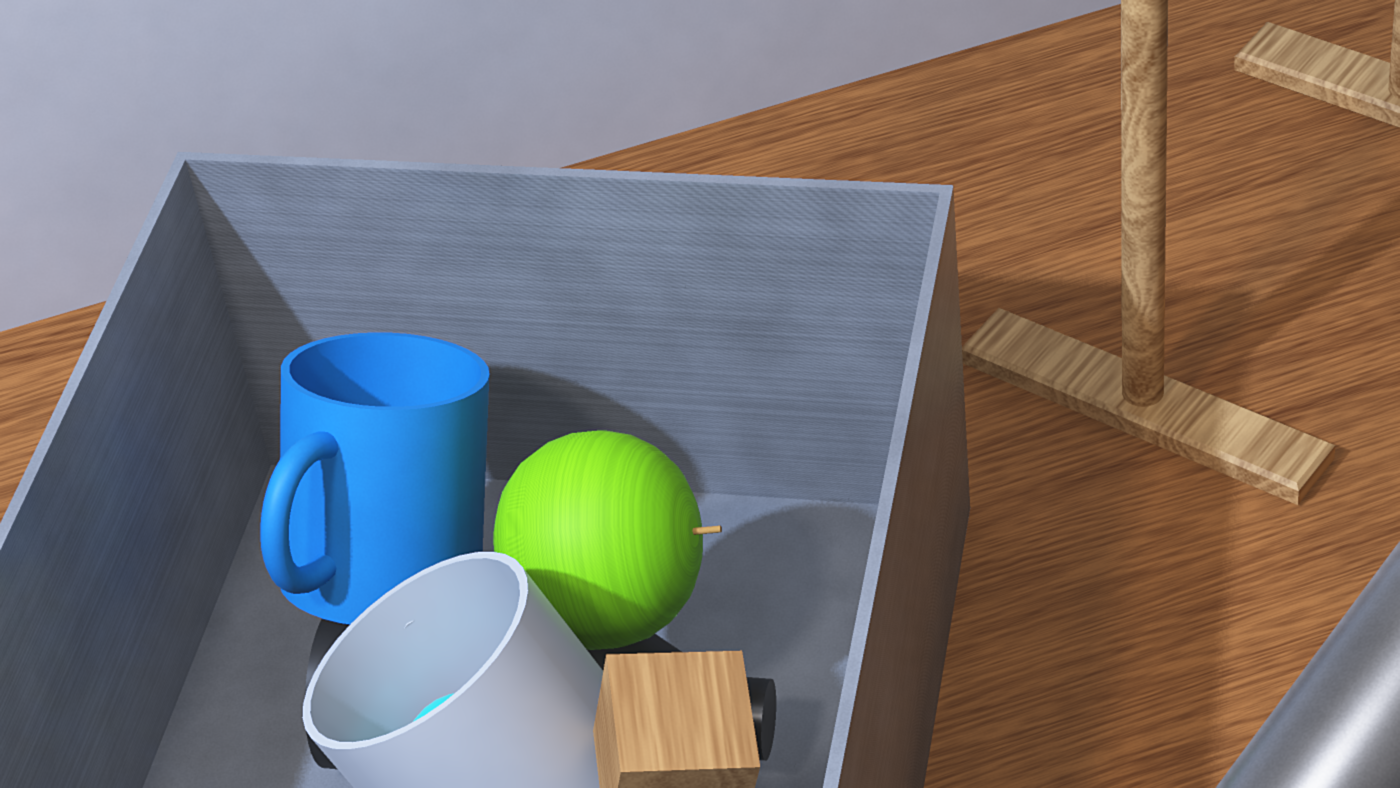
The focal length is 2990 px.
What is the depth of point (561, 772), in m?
0.978
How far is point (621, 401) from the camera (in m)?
1.197
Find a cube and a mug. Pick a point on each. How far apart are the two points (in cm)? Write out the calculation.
Cube: at (675, 722), depth ≈ 94.1 cm
Mug: at (431, 659), depth ≈ 104.3 cm
Gap in the image plane ≈ 8.7 cm
Depth gap = 104.3 - 94.1 = 10.2 cm
Straight-line distance = sqrt(gap in the image plane^2 + depth gap^2) = sqrt(8.7^2 + 10.2^2) = 13.4 cm
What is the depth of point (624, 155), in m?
1.394
